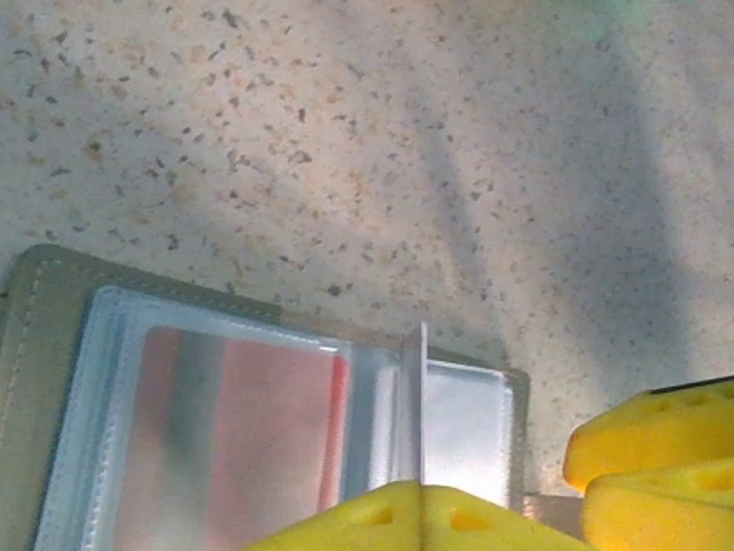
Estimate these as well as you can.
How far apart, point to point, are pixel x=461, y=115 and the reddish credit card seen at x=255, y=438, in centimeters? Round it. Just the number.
13
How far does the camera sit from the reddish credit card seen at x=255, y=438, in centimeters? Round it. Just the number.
14
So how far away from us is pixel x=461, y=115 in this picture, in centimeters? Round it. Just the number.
22
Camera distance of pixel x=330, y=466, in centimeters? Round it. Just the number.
16
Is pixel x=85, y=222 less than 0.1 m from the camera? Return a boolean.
false
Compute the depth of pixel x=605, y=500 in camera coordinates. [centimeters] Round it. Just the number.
14
